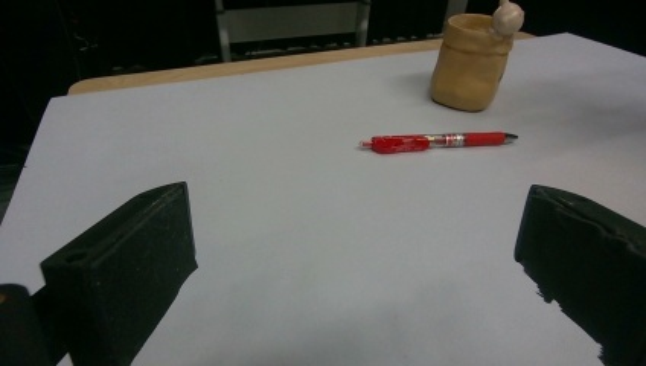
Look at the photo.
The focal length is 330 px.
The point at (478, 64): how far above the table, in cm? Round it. 5
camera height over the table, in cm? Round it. 16
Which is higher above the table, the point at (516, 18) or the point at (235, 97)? point at (516, 18)
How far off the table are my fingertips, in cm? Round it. 9
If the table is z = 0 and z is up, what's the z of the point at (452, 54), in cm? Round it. 5
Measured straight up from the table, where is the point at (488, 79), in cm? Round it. 4
